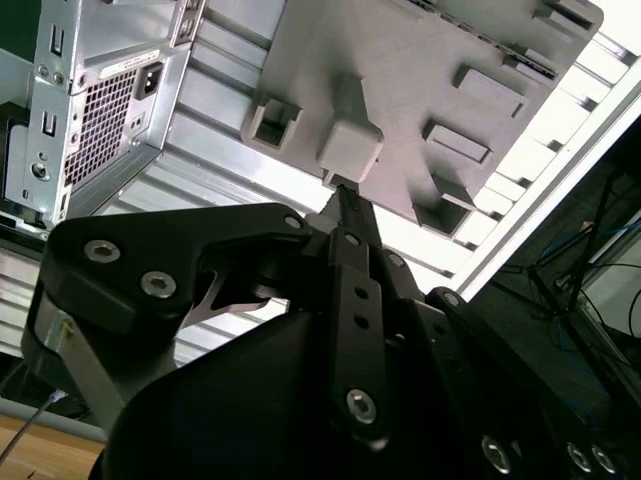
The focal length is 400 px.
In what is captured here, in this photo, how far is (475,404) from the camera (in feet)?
0.245

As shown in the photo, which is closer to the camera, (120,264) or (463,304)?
(120,264)

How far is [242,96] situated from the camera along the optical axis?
333 millimetres

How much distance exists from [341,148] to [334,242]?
10.3cm

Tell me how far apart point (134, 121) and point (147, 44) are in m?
0.090

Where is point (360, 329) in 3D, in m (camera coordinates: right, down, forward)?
(0.008, 0.019, 0.082)

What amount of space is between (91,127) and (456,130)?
27.0cm

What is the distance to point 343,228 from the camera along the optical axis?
12.0 cm

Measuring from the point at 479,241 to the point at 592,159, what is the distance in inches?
4.76

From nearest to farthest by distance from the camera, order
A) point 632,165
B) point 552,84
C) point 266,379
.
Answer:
point 266,379
point 552,84
point 632,165

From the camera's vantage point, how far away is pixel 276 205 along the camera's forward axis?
120 mm

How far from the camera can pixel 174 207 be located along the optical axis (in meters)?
0.395

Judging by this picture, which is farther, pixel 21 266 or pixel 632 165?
pixel 632 165

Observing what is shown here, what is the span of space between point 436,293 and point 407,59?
24.6 cm

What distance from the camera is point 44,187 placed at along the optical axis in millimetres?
194

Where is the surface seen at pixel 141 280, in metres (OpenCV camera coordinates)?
(-0.033, 0.008, 0.074)

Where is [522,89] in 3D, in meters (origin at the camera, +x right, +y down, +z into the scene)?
(0.161, -0.118, 0.312)

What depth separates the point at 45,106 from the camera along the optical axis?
17.3cm

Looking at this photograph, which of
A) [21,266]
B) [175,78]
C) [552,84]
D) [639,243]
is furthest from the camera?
[639,243]

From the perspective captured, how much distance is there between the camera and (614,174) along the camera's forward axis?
119.1cm

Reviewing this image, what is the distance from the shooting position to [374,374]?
72 millimetres

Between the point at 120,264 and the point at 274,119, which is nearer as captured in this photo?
the point at 120,264

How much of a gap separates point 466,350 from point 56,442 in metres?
1.030
